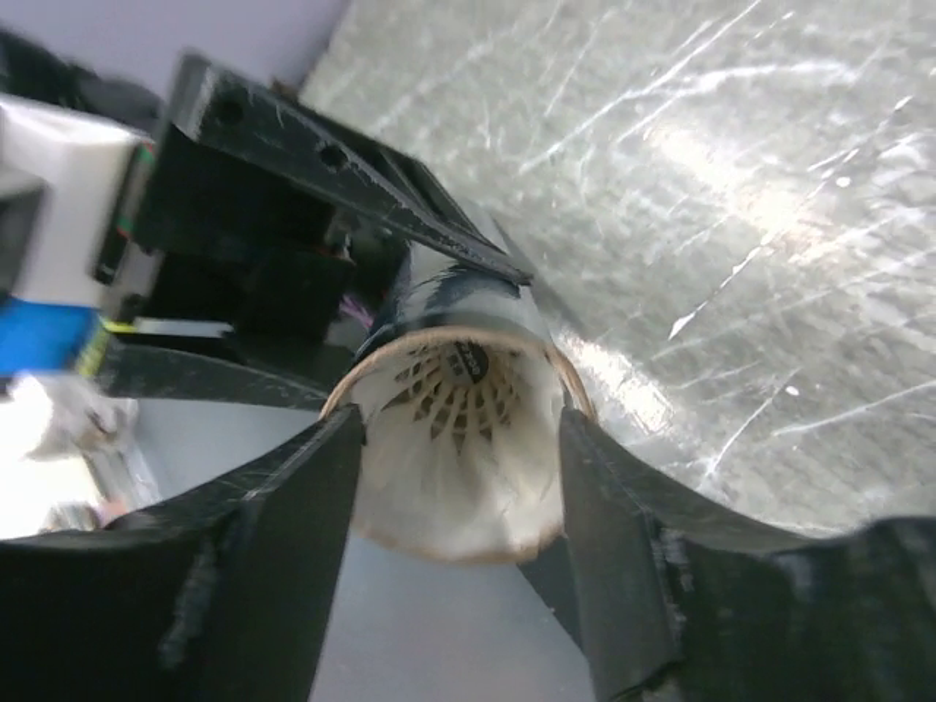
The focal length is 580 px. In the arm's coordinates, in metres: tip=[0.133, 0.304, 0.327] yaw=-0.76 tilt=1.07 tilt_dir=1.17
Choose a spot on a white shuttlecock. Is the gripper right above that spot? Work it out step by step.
White shuttlecock: pixel (459, 405)
Where the gripper would land: (501, 417)
Gap right in the image ≈ -0.014 m
Gap up in the image ≈ 0.003 m
Image right, in the arm's axes = (cos(yaw), sin(yaw)) = (cos(-0.76), sin(-0.76)) = (0.725, -0.689)
Image up, in the arm's axes = (-sin(yaw), cos(yaw)) = (0.689, 0.725)
Move = gap right * image right + gap up * image up = -0.014 * (0.725, -0.689) + 0.003 * (0.689, 0.725) = (-0.008, 0.012) m
Target = tip + move = (0.133, 0.304) + (-0.008, 0.012) = (0.125, 0.316) m
Length of the move = sqrt((-0.008)^2 + 0.012^2) = 0.014 m
Lined up (within 0.02 m)? 0.014 < 0.02, so yes
